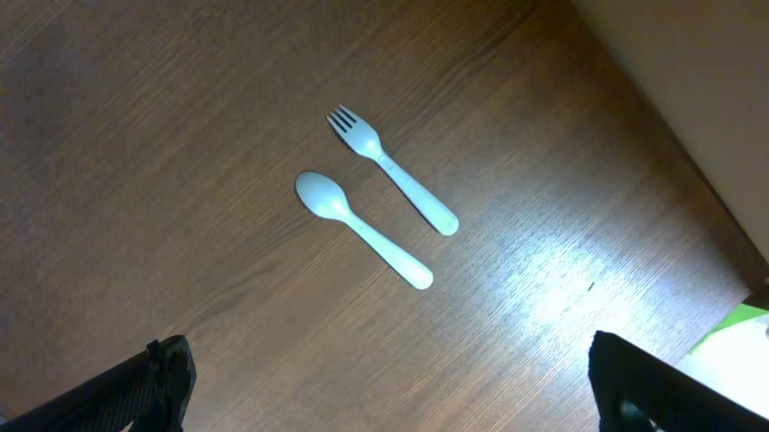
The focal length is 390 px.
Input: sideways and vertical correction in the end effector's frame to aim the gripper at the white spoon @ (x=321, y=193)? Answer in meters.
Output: left 0.056, then down 0.058
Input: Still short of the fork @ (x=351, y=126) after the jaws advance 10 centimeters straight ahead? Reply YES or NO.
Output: YES.
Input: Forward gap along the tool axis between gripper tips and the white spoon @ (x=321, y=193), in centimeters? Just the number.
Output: 25.6
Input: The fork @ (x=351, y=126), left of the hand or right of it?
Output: left
